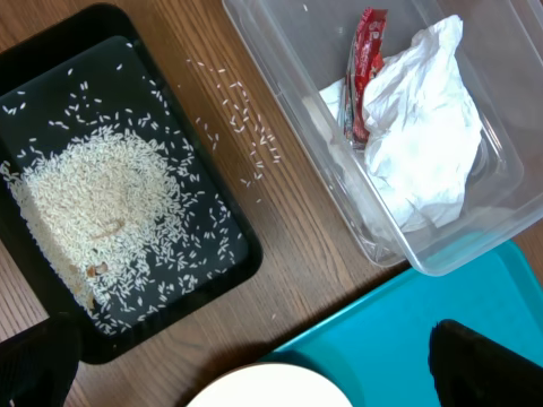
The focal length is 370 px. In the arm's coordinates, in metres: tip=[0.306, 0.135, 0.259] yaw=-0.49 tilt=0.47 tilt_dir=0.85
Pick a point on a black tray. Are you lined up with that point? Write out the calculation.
Black tray: pixel (91, 43)
Spot straight below the gripper: (225, 240)
Error right in the picture ~ -0.127 m
Error up in the picture ~ 0.185 m
Picture right, in the arm's axes = (cos(yaw), sin(yaw)) = (cos(-0.49), sin(-0.49)) = (0.882, -0.471)
Picture up, in the arm's axes = (-sin(yaw), cos(yaw)) = (0.471, 0.882)
Move = error right * picture right + error up * picture up = -0.127 * (0.882, -0.471) + 0.185 * (0.471, 0.882) = (-0.025, 0.223) m
Goal = tip + move = (0.306, 0.135) + (-0.025, 0.223) = (0.281, 0.358) m
Distance to move = sqrt((-0.025)**2 + 0.223**2) = 0.224 m
Lined up (within 0.02 m)? 0.224 >= 0.02, so no
